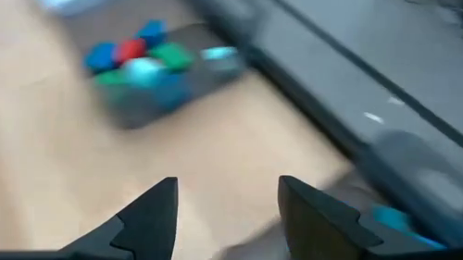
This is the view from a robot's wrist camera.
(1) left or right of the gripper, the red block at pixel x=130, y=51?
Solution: left
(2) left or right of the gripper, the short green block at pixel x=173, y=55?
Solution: left
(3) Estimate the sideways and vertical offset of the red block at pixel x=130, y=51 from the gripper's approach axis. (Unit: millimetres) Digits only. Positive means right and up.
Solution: [-89, 28]
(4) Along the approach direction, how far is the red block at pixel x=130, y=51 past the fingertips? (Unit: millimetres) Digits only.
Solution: 259
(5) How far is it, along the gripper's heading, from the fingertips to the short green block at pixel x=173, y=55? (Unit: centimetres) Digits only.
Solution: 26.4
